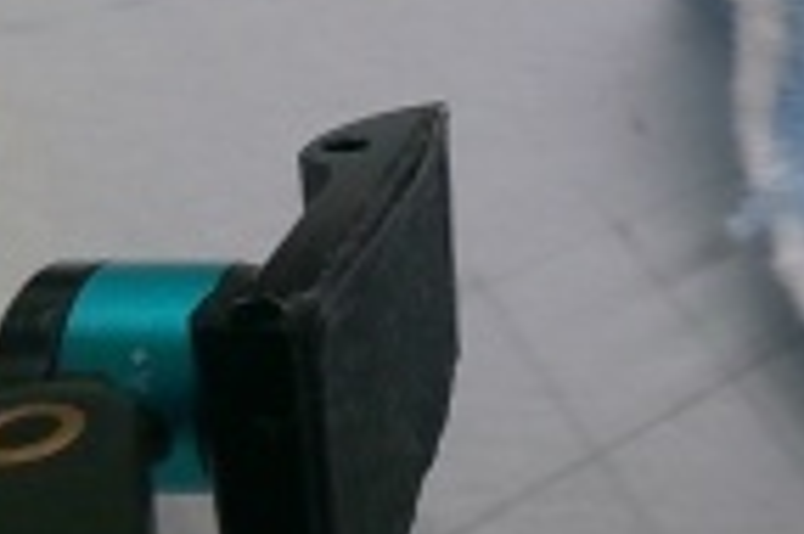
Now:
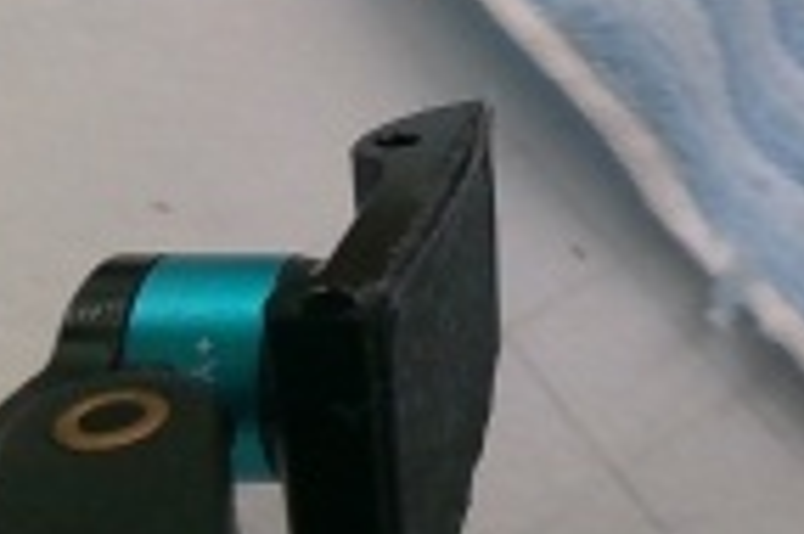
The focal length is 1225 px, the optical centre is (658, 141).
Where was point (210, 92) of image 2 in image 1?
[405, 80]
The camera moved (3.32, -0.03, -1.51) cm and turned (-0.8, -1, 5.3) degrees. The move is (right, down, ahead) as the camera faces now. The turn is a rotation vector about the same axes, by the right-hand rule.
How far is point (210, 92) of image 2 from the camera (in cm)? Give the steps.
Match in image 1: (405, 80)
Lens distortion: small
Without the rotation = (405, 80) rotated by (0.8, 1, -5.3) degrees = (422, 86)
Shift in x = 422 - 210 = 212 px
Pixels from centre = 422 - 658 = -236 px
Depth = (focal length × move right - pixels from centre × move ahead) / shift = (1225 × 3.32 - (-236) × (-1.51)) / 212 = (4067 - 356.36) / 212 = 3710.64 / 212 = 17.5 cm
